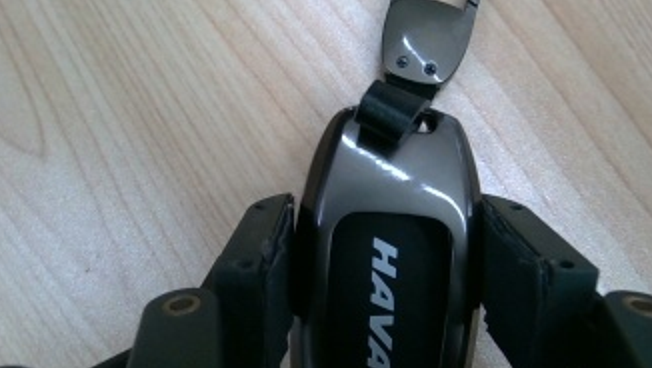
> is the spot at x=387, y=41 nearer to camera compared to the spot at x=425, y=333
Reply YES or NO.
NO
> Does the spot at x=187, y=69 or the spot at x=405, y=281 sit farther from the camera?
The spot at x=187, y=69
> Looking at this photo, would you say the spot at x=465, y=365 is nearer to the camera than the spot at x=523, y=67? Reply YES or NO.
YES
> distance camera the spot at x=637, y=305
Roughly 0.062 m
> What's the as-the-crow-flies distance from the spot at x=425, y=333 to the spot at x=465, y=365?
Roughly 0.010 m
